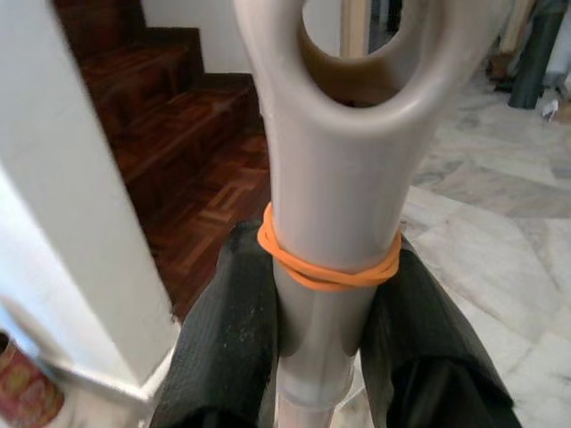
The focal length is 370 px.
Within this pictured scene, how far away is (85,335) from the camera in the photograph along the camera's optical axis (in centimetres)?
66.7

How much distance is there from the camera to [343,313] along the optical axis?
6.9 cm

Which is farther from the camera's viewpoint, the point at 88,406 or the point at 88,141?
the point at 88,406

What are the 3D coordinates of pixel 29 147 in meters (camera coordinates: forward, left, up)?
(0.441, 0.311, 0.078)

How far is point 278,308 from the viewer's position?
0.234 feet

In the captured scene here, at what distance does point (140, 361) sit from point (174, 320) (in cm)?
10.9

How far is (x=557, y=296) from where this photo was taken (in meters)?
1.00

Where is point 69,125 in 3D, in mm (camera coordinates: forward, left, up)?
(479, 287, 114)

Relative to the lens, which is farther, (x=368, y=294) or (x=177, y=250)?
(x=177, y=250)

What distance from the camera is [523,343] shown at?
0.90 m

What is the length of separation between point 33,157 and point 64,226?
0.11 meters

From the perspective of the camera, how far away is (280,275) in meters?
0.07

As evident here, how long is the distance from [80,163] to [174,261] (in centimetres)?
46.6

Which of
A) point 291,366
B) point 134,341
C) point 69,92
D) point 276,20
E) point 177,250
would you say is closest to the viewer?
point 276,20

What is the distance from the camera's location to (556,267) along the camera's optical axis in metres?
1.09

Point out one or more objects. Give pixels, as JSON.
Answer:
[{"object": "orange rubber band", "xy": [326, 267]}, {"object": "grey broom handle", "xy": [335, 205]}]

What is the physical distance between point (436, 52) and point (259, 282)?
0.05 m

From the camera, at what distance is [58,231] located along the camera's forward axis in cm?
50.3
